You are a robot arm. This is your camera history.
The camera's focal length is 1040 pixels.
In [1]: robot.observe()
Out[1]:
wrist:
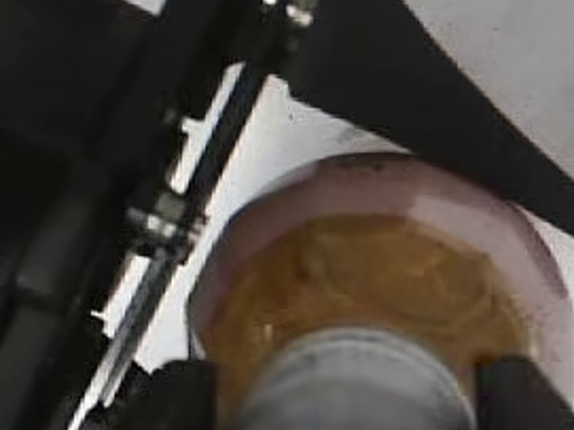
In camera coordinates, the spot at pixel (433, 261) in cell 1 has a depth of 14.5 cm.
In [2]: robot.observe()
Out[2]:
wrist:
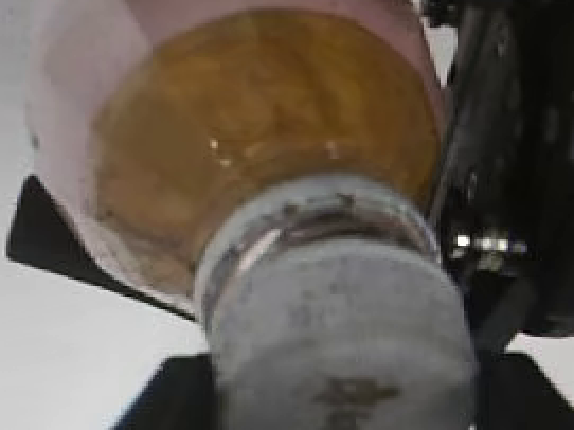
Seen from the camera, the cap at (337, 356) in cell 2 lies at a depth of 10.5 cm.
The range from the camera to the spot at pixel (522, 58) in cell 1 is 31.2 cm.
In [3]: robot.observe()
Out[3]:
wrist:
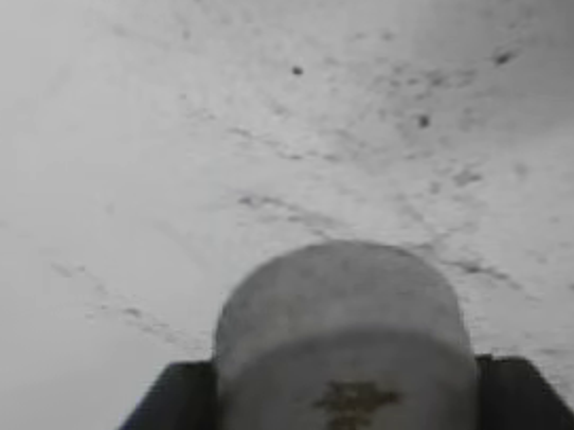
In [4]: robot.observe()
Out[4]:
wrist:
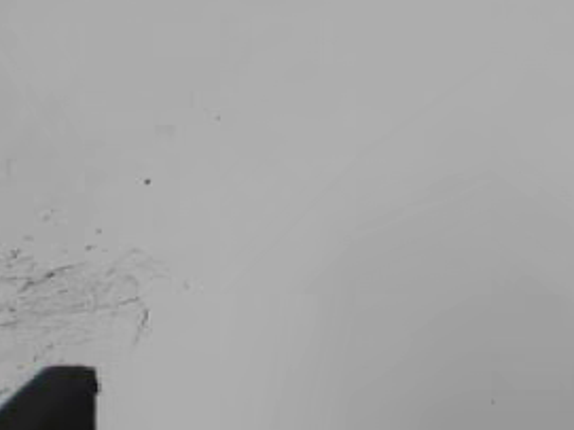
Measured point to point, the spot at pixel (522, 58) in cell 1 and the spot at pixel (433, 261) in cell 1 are 18.3 cm apart.
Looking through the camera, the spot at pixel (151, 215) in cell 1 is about 14.7 cm away.
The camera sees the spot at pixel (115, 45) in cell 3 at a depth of 16.7 cm.
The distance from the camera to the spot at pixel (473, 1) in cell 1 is 31.1 cm.
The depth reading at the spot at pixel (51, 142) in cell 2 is 14.9 cm.
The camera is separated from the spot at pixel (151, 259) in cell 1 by 17.3 cm.
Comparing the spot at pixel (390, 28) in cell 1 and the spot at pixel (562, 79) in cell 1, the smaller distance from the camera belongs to the spot at pixel (390, 28) in cell 1.
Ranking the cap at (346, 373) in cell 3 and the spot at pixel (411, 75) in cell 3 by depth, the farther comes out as the spot at pixel (411, 75) in cell 3.
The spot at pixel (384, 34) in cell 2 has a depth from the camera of 14.7 cm.
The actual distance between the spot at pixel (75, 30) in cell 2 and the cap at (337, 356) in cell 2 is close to 7.0 cm.
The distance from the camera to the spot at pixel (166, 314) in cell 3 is 19.6 cm.
